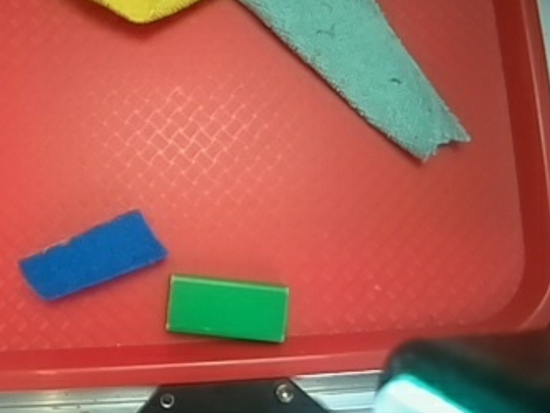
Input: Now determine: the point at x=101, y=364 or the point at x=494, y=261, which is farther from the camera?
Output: The point at x=494, y=261
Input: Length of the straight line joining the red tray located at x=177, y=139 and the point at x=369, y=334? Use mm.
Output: 169 mm
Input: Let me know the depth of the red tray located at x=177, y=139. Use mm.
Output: 339 mm
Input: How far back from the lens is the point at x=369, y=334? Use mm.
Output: 344 mm
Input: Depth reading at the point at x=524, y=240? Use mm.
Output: 373 mm
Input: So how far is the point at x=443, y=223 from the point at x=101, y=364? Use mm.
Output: 230 mm
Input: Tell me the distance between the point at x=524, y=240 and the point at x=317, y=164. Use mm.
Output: 143 mm
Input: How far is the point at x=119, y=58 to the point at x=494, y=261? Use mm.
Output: 272 mm
